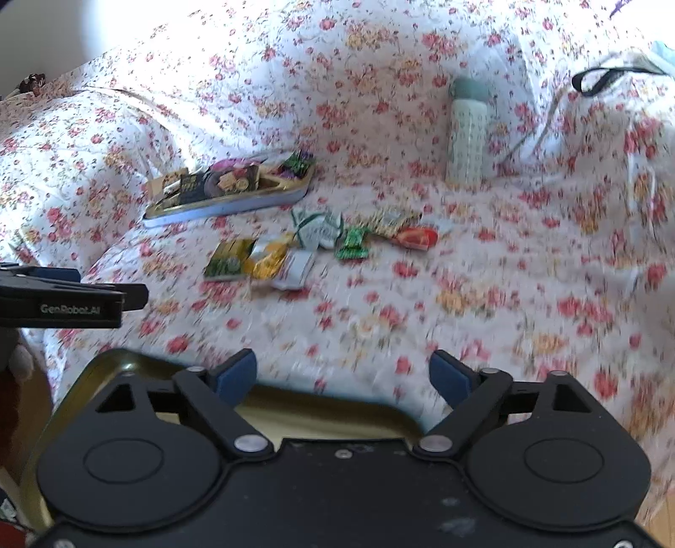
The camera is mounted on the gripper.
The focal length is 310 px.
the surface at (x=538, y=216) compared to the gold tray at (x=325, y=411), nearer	the gold tray at (x=325, y=411)
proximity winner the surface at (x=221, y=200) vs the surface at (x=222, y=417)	the surface at (x=222, y=417)
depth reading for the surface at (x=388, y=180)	20 inches
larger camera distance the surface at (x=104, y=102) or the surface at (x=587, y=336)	the surface at (x=104, y=102)
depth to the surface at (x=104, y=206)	17 inches
